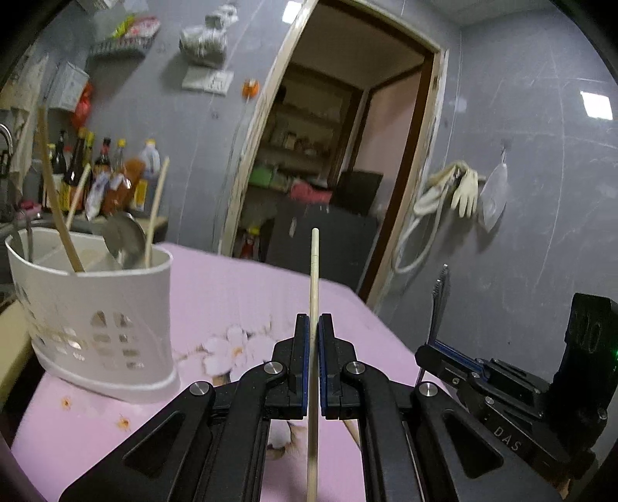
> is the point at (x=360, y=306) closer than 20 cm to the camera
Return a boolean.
false
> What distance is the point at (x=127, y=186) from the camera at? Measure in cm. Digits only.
52.9
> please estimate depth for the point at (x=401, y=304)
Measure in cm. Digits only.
108.2
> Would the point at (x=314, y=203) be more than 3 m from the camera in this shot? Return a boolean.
false
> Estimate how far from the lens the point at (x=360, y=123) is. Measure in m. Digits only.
1.855
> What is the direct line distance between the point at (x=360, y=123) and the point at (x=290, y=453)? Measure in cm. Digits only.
225.3
